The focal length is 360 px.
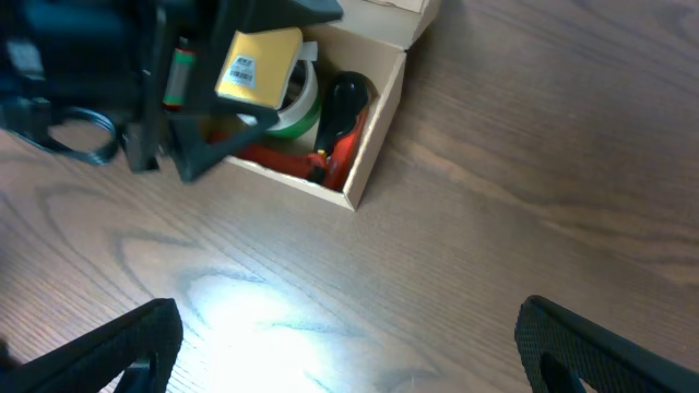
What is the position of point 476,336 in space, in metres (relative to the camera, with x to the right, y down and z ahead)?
(0.127, 0.138, 0.344)

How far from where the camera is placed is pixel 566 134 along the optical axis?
37.0 centimetres

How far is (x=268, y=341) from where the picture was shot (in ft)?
1.188

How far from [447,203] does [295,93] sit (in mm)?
188

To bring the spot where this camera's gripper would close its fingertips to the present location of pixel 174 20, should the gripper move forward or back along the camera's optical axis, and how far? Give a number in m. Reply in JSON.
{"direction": "forward", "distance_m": 0.039}

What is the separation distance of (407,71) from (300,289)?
267 mm

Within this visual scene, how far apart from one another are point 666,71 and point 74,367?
522 millimetres

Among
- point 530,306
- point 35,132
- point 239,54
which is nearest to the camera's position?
point 530,306

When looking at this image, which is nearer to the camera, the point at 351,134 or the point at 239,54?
the point at 239,54

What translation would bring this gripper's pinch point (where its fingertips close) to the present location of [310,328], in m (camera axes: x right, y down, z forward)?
(-0.036, 0.101, 0.266)

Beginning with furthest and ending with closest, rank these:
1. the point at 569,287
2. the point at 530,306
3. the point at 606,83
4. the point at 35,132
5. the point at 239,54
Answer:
the point at 606,83 > the point at 569,287 > the point at 239,54 > the point at 35,132 > the point at 530,306

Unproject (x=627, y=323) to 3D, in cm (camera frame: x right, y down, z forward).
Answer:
(26.7, 12.2, 33.3)

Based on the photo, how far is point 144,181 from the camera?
1.330 feet

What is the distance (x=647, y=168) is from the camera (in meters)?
0.356

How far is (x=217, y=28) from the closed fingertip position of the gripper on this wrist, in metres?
0.123

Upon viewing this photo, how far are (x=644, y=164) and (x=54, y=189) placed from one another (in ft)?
2.142

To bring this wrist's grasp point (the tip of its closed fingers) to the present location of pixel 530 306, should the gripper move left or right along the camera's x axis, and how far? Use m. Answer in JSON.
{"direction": "right", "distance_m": 0.046}

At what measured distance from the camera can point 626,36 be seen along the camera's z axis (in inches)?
15.08

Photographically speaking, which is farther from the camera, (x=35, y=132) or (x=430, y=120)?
(x=430, y=120)

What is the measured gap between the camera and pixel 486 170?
1.217 feet

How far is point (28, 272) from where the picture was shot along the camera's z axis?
0.400 m

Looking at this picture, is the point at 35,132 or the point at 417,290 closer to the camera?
the point at 35,132

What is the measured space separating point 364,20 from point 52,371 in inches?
13.31

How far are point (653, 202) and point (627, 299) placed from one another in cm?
10.1

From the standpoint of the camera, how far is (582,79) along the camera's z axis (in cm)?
37.9

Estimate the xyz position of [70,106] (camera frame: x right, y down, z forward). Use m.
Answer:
(-0.107, -0.034, 0.136)

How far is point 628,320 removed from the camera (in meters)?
0.333
